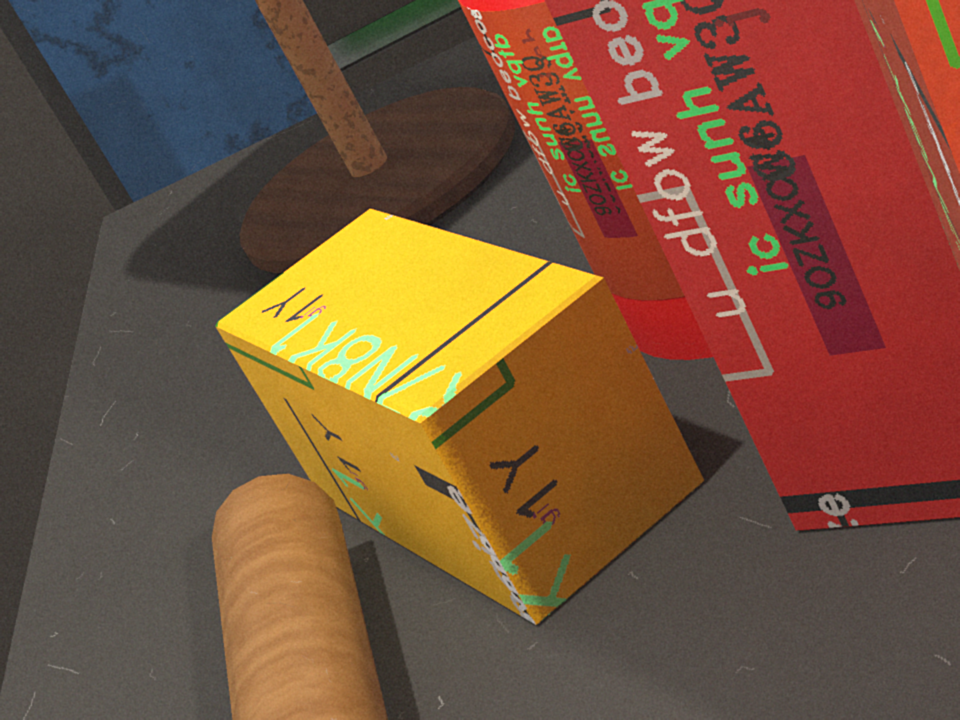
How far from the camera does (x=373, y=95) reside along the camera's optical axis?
0.590 meters

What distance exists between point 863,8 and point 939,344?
0.080 meters

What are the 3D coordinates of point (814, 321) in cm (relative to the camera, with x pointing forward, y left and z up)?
(29.0, -5.1, 0.6)

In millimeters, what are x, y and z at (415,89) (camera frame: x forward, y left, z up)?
(577, 19, 81)

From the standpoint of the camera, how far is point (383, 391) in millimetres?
322

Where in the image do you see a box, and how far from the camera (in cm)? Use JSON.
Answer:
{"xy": [466, 405], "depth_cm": 31.3}

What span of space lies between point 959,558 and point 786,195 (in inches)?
2.55

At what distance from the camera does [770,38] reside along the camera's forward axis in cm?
26.2

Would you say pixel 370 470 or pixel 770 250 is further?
pixel 370 470

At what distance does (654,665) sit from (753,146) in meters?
0.087

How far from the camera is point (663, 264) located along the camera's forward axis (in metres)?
0.367

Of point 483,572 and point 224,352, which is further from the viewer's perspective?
point 224,352

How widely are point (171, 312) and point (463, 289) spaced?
7.74 inches

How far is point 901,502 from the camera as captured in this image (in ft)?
1.003

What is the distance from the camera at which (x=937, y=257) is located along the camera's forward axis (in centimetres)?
27.4

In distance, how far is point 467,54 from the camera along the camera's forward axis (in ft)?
1.910

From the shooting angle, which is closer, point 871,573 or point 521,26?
point 871,573

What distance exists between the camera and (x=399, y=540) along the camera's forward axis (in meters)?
0.368
